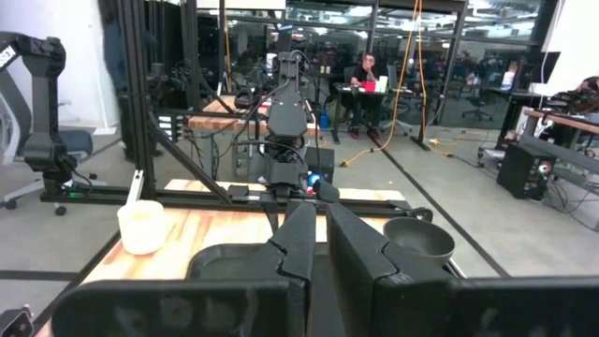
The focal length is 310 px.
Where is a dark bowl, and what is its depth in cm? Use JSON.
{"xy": [418, 235], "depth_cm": 68.4}
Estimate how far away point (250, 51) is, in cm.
390.7
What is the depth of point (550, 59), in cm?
303.7
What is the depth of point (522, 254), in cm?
197.8
